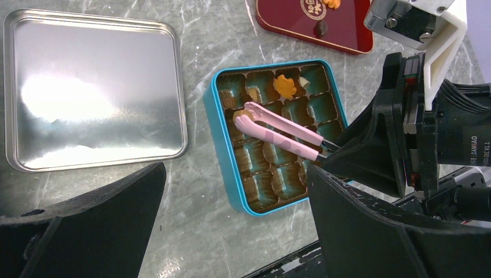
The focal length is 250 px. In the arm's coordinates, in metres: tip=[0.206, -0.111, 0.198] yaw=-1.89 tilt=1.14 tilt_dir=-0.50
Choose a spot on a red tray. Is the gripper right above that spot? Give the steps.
Red tray: at (284, 17)
Spot straight below the gripper: (185, 183)
Gap right in the image ~ 0.144 m
Gap up in the image ~ 0.280 m
Image right, in the arm's axes = (cos(yaw), sin(yaw)) = (cos(-1.89), sin(-1.89)) = (-0.314, -0.949)
Image up, in the arm's axes = (-sin(yaw), cos(yaw)) = (0.949, -0.314)
Move = gap right * image right + gap up * image up = 0.144 * (-0.314, -0.949) + 0.280 * (0.949, -0.314) = (0.221, -0.225) m
New position = tip + move = (0.206, -0.111) + (0.221, -0.225) = (0.427, -0.336) m
Distance to move = sqrt(0.221**2 + (-0.225)**2) = 0.315 m
Lined up (within 0.02 m)? 0.315 >= 0.02, so no
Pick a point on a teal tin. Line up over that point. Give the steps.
Teal tin: at (263, 170)
Spot straight below the gripper: (185, 183)
Gap right in the image ~ 0.101 m
Gap up in the image ~ 0.020 m
Image right, in the arm's axes = (cos(yaw), sin(yaw)) = (cos(-1.89), sin(-1.89)) = (-0.314, -0.949)
Image up, in the arm's axes = (-sin(yaw), cos(yaw)) = (0.949, -0.314)
Move = gap right * image right + gap up * image up = 0.101 * (-0.314, -0.949) + 0.020 * (0.949, -0.314) = (-0.013, -0.102) m
New position = tip + move = (0.206, -0.111) + (-0.013, -0.102) = (0.193, -0.213) m
Distance to move = sqrt((-0.013)**2 + (-0.102)**2) = 0.103 m
Lined up to begin with (within 0.02 m)? 0.103 >= 0.02, so no
